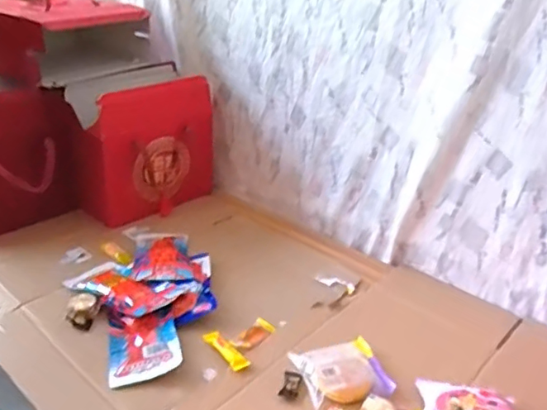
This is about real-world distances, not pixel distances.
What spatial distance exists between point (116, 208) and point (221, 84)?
1.117 feet

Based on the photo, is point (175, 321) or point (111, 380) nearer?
point (111, 380)

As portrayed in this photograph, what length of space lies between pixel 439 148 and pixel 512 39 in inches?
7.49

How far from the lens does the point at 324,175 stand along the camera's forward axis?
1055mm

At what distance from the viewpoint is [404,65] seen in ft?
2.91

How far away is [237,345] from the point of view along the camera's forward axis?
2.508 ft

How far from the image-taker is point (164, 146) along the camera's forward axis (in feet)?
3.46

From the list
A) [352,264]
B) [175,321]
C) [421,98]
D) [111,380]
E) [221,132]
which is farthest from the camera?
[221,132]

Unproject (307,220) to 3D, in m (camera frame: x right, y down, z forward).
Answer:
(0.069, 0.031, 1.101)

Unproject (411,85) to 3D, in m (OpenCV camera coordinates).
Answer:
(0.225, -0.195, 0.893)

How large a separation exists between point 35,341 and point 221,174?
0.56 metres

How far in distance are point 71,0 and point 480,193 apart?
0.84 meters

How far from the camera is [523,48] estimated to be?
761mm

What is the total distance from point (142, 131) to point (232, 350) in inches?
18.67

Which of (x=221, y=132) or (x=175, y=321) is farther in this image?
(x=221, y=132)

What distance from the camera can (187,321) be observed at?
31.65 inches

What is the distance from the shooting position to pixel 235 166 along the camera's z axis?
1.19m

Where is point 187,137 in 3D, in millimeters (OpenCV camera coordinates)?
(-173, -136, 1107)

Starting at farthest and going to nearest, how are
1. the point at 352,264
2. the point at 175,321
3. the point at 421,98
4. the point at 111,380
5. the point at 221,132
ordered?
1. the point at 221,132
2. the point at 352,264
3. the point at 421,98
4. the point at 175,321
5. the point at 111,380

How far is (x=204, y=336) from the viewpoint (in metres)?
0.78

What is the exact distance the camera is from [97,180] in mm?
1014

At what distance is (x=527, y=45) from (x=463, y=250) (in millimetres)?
334

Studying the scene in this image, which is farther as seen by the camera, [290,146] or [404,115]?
[290,146]
